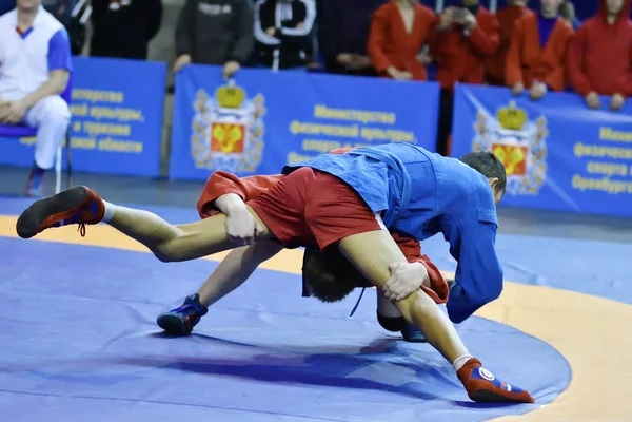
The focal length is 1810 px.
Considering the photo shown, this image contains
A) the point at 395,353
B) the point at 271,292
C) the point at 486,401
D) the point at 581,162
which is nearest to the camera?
the point at 486,401

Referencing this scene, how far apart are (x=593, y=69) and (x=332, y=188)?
33.3 feet

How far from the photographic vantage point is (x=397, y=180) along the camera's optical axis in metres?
7.04

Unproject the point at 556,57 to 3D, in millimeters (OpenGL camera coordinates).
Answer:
(2251, 1433, -16970)

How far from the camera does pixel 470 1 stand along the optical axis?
56.4 ft

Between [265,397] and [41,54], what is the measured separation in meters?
8.40

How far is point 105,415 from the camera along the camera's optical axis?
18.2 feet

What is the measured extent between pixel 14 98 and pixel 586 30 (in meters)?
5.60

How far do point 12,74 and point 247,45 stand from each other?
3.50 metres

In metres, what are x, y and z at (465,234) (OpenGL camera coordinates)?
(0.57, -0.09, -6.92)

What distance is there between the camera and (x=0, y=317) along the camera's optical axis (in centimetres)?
757

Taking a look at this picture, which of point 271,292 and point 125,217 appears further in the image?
point 271,292

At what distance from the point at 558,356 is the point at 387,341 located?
0.77m

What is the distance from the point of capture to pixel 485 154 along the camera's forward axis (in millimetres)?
7653

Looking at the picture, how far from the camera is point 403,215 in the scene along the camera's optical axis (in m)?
7.19

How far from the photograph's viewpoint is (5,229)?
11316 millimetres

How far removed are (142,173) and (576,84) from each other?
4.15 meters

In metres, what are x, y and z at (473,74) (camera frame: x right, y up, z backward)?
(1.52, 1.32, -17.57)

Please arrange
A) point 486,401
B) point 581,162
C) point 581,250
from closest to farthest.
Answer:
point 486,401
point 581,250
point 581,162

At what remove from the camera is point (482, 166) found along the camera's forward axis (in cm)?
755

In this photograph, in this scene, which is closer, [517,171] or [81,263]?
[81,263]

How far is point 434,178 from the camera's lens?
7.04m

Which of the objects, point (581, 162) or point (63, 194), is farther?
point (581, 162)
